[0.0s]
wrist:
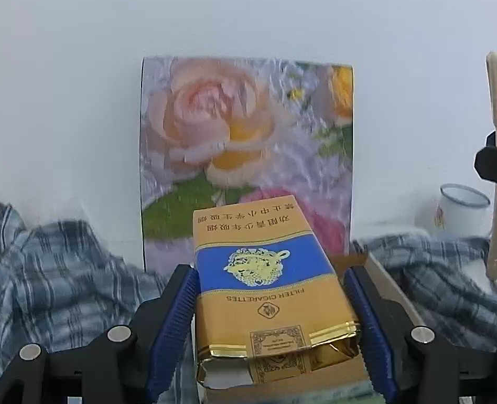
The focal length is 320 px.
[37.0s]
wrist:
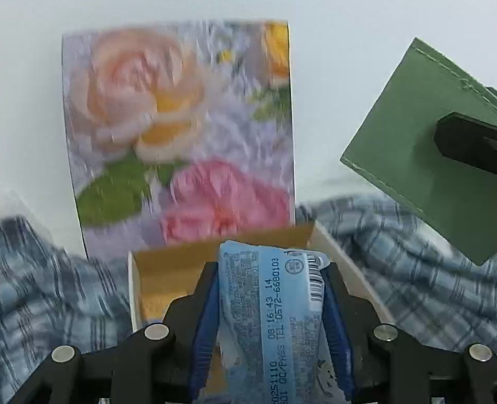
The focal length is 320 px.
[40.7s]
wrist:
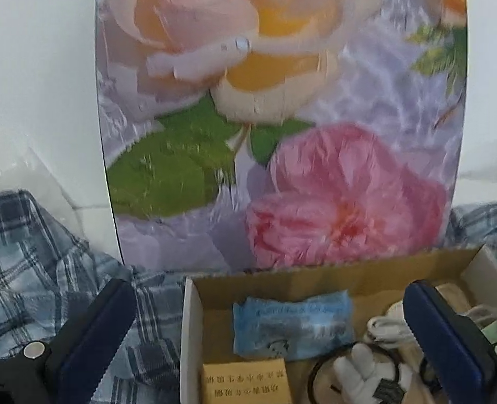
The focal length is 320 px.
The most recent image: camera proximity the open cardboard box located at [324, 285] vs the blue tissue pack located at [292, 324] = The blue tissue pack
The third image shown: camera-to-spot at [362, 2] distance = 19 centimetres
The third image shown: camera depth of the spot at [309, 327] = 19 centimetres
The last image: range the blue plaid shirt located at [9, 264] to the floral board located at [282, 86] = 26 centimetres
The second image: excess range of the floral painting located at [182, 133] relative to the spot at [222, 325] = 29 centimetres
